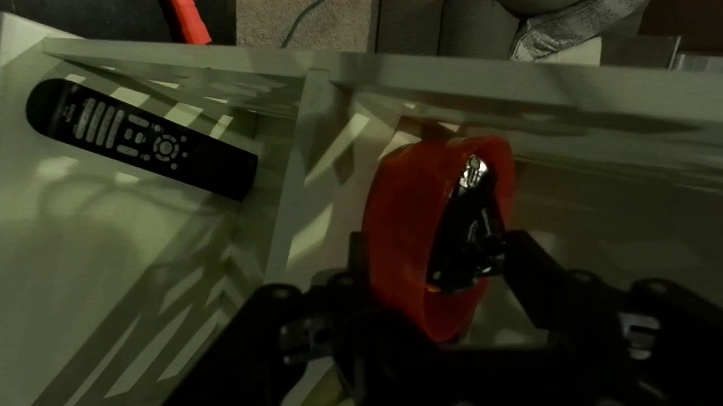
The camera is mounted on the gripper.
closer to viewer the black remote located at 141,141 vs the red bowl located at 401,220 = the red bowl
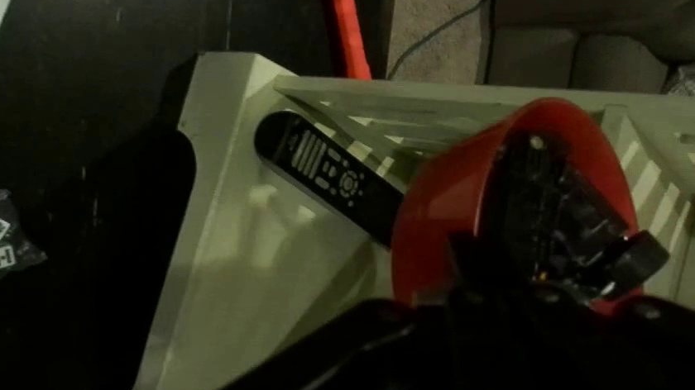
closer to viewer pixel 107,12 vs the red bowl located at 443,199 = the red bowl located at 443,199
